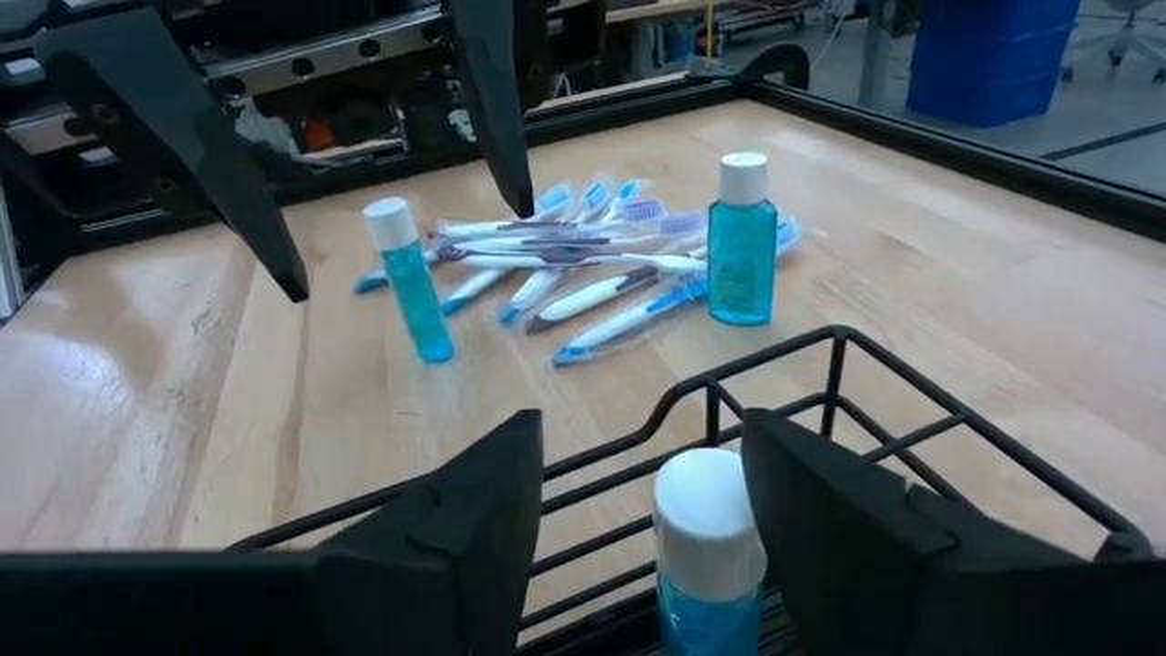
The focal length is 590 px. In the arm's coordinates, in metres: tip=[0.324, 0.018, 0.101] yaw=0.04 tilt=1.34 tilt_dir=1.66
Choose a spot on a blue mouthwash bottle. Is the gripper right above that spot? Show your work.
Blue mouthwash bottle: pixel (695, 485)
Where the gripper would land: (654, 500)
Gap right in the picture ≈ 0.008 m
Gap up in the picture ≈ 0.004 m
Picture right, in the arm's axes = (cos(yaw), sin(yaw)) = (cos(0.04), sin(0.04)) = (0.999, 0.040)
Picture up, in the arm's axes = (-sin(yaw), cos(yaw)) = (-0.040, 0.999)
Move = gap right × picture right + gap up × picture up = 0.008 × (0.999, 0.040) + 0.004 × (-0.040, 0.999) = (0.008, 0.004) m
Goal = tip + move = (0.324, 0.018) + (0.008, 0.004) = (0.332, 0.022) m
Length of the move = √(0.008² + 0.004²) = 0.009 m
Lined up (within 0.02 m)? 0.009 < 0.02, so yes
